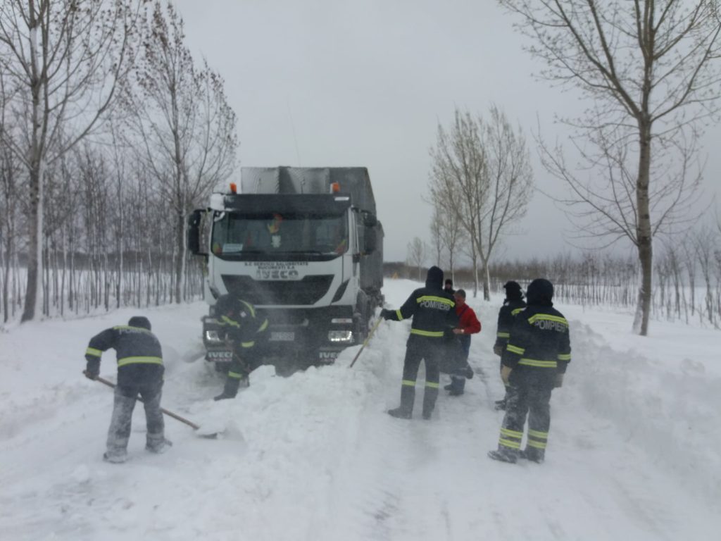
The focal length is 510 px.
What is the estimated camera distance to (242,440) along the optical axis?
514 centimetres

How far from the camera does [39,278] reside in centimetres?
1199

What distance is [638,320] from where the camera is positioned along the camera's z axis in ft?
35.5

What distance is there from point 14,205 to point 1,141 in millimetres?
3680

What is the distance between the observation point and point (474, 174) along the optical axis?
947 inches

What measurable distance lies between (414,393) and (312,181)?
208 inches

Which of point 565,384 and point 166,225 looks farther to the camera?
point 166,225

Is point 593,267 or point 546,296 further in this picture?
point 593,267

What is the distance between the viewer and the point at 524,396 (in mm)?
5270

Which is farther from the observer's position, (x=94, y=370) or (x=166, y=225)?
(x=166, y=225)

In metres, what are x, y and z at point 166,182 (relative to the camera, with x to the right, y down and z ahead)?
(-7.67, -3.47, 20.00)

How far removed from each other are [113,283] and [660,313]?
2413cm

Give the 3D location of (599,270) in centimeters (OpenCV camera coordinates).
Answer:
(1371, -2, 2900)

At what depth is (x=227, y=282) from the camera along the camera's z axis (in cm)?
839

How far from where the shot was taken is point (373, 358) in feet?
31.2

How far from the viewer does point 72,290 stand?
65.3ft

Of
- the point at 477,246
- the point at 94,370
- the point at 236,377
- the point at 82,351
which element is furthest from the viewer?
the point at 477,246

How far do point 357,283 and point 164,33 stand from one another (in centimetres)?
1437

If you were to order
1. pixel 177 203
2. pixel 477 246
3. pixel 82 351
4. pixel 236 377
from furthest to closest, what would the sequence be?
pixel 477 246 → pixel 177 203 → pixel 82 351 → pixel 236 377

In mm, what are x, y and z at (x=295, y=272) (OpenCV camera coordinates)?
(-1072, 41, 8320)

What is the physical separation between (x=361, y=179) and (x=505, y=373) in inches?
239

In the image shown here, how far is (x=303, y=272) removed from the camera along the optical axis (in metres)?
8.33

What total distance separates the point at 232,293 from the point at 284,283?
1.03 meters
